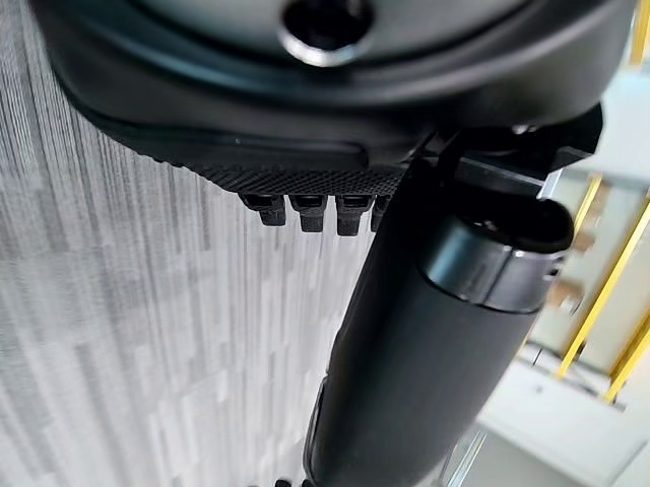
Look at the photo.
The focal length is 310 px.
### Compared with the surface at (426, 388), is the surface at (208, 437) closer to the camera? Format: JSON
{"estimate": false}

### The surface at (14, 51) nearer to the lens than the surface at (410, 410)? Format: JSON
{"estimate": false}

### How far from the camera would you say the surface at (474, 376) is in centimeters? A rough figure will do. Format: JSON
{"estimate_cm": 7}

